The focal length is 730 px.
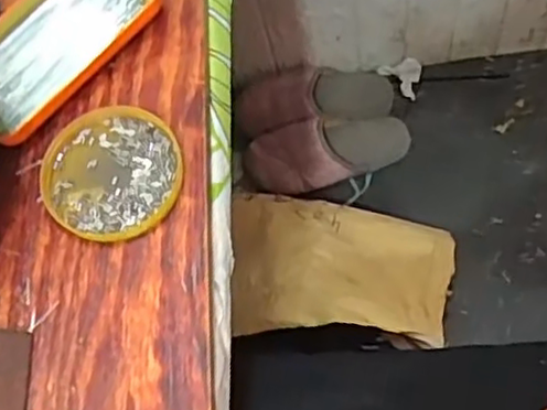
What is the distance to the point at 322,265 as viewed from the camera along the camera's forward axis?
1.022 meters

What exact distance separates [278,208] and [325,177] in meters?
0.151

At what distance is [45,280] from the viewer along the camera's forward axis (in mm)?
428

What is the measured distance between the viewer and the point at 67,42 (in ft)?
1.614

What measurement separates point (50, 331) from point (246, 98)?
0.928m

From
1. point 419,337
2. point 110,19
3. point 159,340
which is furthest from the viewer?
point 419,337

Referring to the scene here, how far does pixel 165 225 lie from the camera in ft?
1.408

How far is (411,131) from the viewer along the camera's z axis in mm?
1277

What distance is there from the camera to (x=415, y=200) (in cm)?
122.2

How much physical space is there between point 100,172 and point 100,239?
45 millimetres

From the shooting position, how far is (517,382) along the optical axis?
475mm

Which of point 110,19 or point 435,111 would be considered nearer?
point 110,19

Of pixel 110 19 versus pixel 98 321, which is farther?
pixel 110 19

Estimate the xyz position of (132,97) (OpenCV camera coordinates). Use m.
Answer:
(-0.089, -0.068, 0.465)

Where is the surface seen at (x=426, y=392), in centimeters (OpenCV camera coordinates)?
(9.9, 12.1, 47.3)

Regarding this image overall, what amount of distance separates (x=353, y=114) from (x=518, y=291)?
1.315ft

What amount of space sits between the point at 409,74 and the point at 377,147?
0.158m

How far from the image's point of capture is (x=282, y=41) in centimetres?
123.8

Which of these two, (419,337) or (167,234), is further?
(419,337)

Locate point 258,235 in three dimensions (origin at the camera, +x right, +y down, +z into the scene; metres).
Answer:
(-0.021, 0.043, 1.045)

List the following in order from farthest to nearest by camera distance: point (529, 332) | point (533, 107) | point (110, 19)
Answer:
point (533, 107), point (529, 332), point (110, 19)

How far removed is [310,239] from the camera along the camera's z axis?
1.057 meters

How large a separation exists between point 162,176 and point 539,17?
3.289ft
